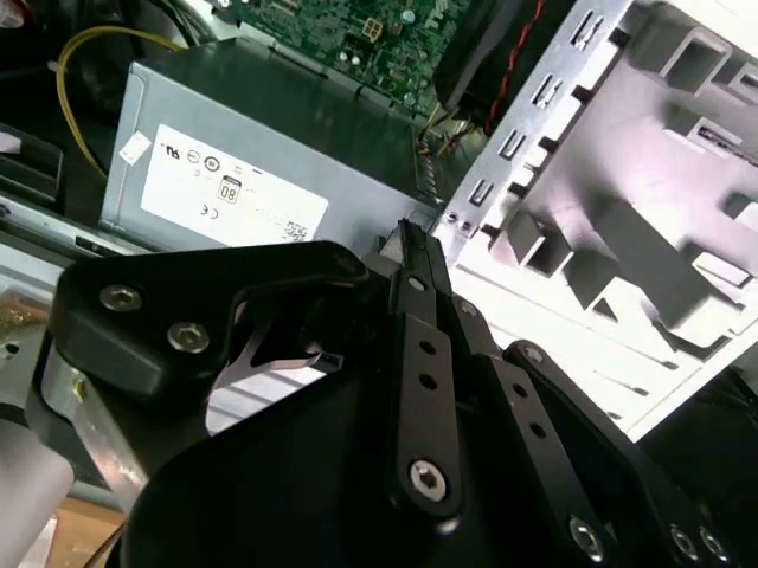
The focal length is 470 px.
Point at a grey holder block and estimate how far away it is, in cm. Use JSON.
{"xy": [682, 53], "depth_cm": 29.2}
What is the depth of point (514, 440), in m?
0.082
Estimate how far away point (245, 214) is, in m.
0.216
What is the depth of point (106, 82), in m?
0.333
